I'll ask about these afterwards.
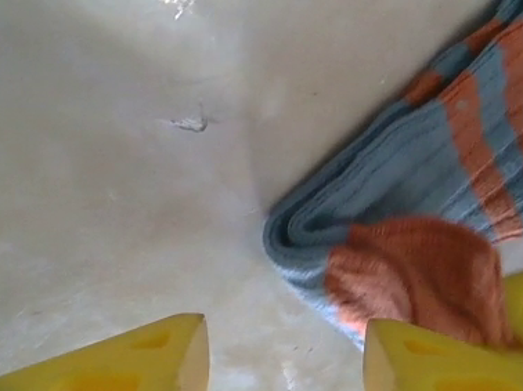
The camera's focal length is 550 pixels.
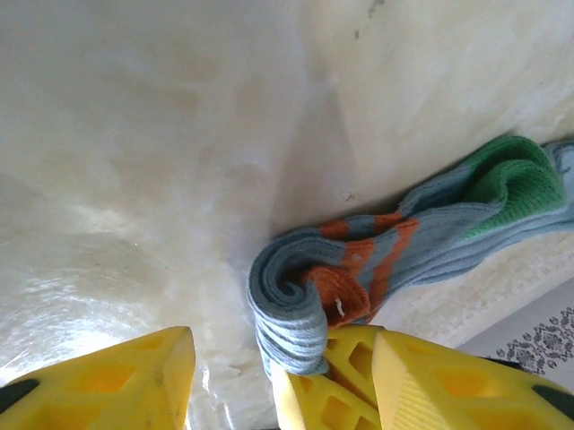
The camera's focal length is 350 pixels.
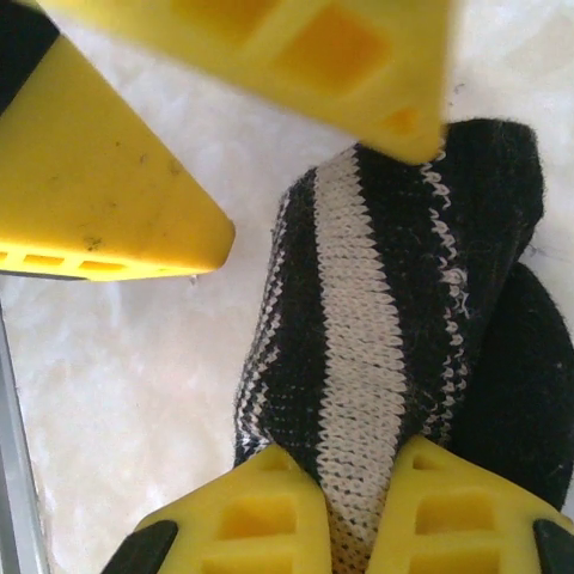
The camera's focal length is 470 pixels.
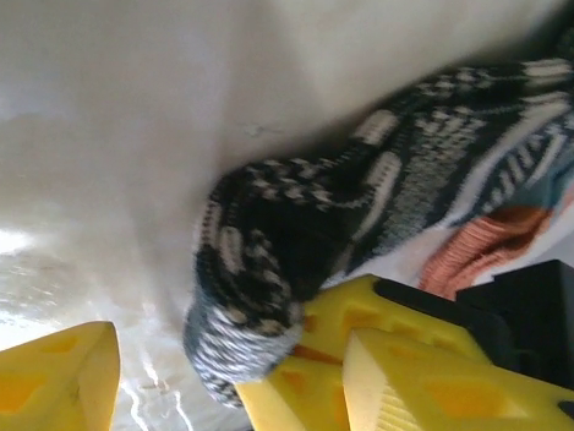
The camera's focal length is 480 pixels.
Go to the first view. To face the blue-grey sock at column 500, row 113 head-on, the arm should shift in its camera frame up.
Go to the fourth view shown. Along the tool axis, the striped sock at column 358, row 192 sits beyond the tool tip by 0.023m.
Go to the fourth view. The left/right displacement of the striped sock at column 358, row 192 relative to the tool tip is 0.027m to the right.
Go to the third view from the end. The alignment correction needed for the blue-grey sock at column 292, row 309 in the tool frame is 0.002m to the right and 0.001m up.
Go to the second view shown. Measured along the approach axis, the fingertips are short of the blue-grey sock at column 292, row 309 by 0.014m.
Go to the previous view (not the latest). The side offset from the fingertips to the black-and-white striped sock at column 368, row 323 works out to 0.005m to the right.
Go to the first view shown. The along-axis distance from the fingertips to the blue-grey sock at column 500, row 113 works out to 0.066m.
